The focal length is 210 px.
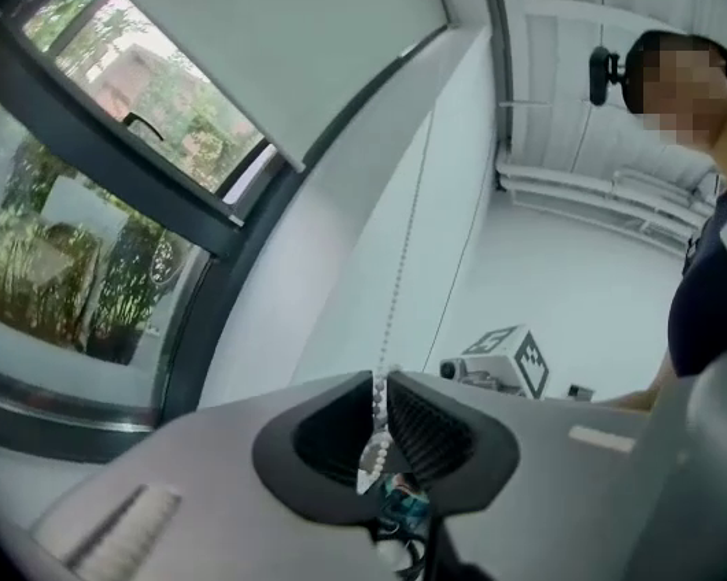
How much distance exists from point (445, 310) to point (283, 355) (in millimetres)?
858

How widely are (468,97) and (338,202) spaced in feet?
2.12

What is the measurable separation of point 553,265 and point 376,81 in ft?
5.97

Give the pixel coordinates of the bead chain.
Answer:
(394,302)

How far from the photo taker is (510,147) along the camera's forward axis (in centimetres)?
123.7

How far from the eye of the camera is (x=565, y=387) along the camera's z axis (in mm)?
1059

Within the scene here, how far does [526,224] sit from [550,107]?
100.3 centimetres

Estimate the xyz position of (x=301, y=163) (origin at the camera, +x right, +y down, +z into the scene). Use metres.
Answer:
(-0.141, -0.272, 0.398)

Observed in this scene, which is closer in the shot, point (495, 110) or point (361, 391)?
point (361, 391)

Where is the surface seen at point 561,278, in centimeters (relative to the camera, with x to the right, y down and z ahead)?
(159.5, -6.1, 125.0)

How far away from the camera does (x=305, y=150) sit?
40.6 centimetres

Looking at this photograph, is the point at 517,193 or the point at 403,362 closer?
the point at 403,362

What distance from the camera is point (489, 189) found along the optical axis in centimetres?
131.9

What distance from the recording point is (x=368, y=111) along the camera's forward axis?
42.5 centimetres

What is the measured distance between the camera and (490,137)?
38.48 inches

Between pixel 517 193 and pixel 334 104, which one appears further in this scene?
pixel 517 193

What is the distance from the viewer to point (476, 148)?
0.71 m

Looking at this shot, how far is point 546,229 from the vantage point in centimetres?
138.3
